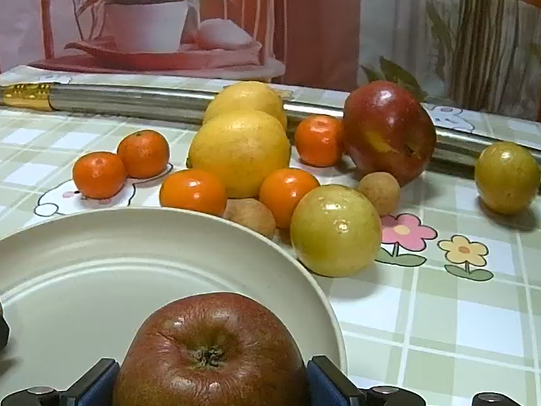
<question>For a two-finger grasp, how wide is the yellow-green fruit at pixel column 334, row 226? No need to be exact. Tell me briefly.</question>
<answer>0.05 meters or so.</answer>
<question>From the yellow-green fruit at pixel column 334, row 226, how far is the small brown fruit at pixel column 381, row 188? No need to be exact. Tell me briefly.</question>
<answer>It's about 0.07 meters.</answer>
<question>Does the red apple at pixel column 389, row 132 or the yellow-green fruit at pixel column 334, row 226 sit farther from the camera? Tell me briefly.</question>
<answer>The red apple, it's more distant.</answer>
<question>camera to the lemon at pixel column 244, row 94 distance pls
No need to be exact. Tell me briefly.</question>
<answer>0.34 meters, roughly.</answer>
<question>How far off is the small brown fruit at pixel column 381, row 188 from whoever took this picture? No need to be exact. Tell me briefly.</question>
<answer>Depth: 0.28 meters.</answer>
